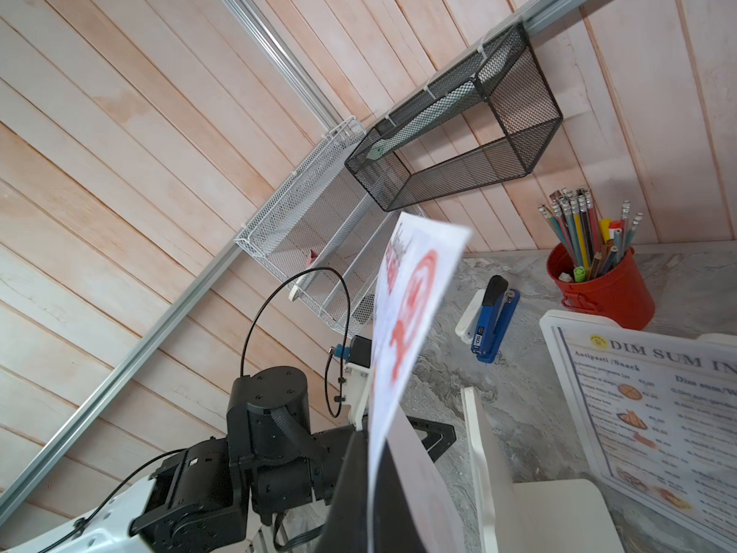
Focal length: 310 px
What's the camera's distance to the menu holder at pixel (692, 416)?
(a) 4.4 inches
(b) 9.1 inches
b
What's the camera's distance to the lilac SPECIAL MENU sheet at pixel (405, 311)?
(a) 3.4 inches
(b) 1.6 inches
a
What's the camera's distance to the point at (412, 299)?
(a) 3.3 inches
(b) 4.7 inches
a
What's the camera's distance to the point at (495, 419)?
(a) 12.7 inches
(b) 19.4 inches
b
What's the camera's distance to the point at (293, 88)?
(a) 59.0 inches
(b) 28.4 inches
b
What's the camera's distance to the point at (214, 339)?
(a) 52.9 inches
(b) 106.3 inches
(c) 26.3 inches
c
